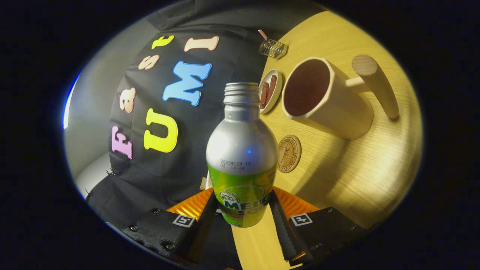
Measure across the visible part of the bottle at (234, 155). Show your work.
Real span ≈ 5.8 cm
Endpoints: (206, 161), (277, 148)
Span in the image = sqrt((277 - 206)^2 + (161 - 148)^2) = 72 px
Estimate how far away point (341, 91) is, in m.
0.075
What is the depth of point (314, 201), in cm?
16.2
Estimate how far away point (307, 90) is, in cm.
14.7
